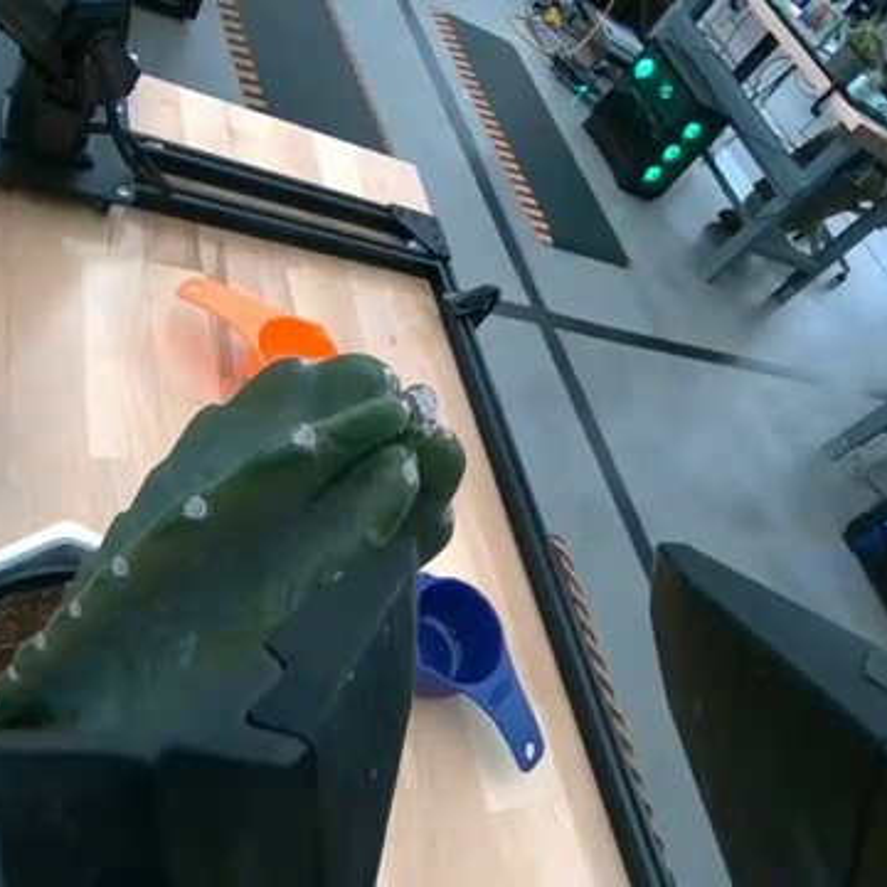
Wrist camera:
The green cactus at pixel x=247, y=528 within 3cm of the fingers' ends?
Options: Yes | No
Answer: No
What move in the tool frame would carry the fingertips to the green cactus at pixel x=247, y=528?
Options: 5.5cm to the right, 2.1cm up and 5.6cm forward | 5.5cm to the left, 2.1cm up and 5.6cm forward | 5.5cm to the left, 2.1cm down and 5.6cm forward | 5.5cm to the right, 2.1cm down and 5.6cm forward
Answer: 5.5cm to the left, 2.1cm down and 5.6cm forward
